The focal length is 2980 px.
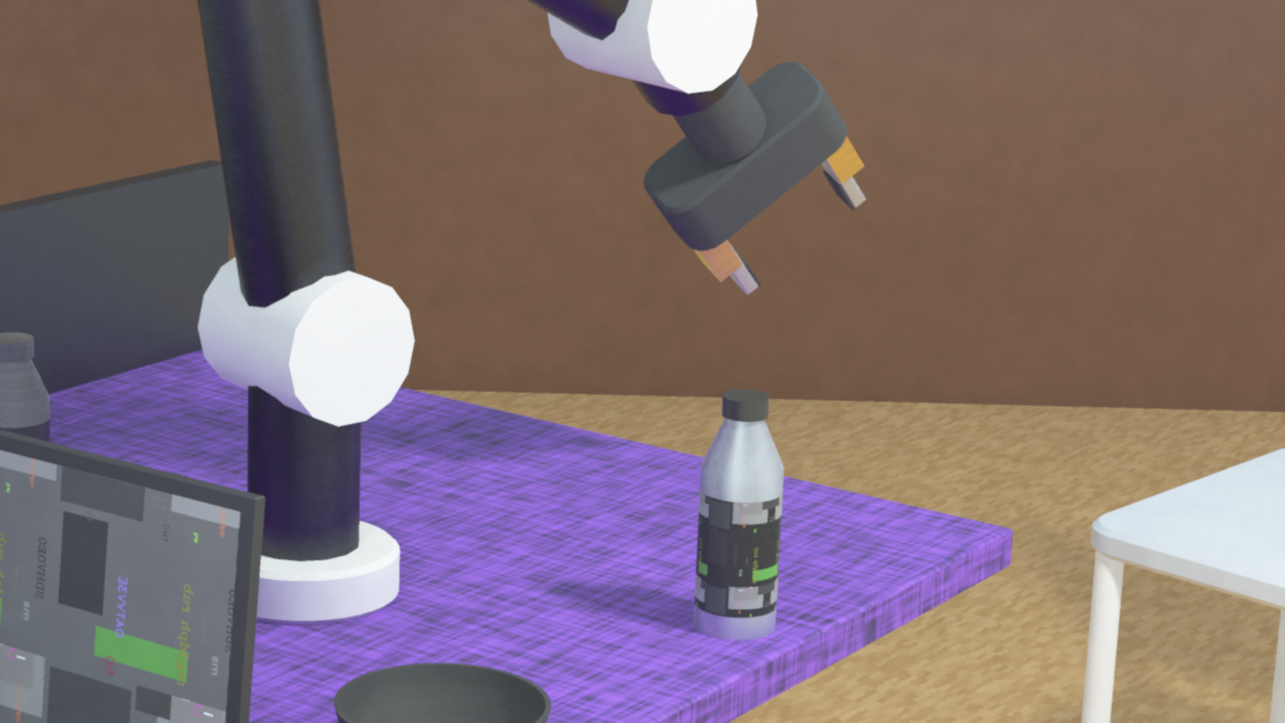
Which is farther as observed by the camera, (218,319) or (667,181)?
(667,181)

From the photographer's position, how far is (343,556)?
193.7 centimetres

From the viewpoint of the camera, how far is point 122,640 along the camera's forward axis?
157.2cm

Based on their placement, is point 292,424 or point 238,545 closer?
point 238,545

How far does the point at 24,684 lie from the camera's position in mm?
1613

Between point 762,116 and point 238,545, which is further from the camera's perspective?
point 762,116

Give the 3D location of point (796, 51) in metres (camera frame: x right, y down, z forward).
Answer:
(0.249, -0.501, 4.824)

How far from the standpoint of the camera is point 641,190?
15.987 ft

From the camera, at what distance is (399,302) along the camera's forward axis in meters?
1.901

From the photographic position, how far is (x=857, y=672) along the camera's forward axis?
3.775 m

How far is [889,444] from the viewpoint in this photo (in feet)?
15.587

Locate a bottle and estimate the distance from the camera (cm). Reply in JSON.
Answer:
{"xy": [739, 524], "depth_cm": 189.7}

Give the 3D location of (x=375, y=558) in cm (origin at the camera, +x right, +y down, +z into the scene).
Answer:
(-17.3, 12.8, 193.6)

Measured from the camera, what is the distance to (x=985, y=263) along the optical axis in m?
4.934

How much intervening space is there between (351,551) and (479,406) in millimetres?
473

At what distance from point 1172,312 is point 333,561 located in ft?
10.621

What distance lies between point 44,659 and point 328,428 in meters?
0.346

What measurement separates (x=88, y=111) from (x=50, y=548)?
3.292 m
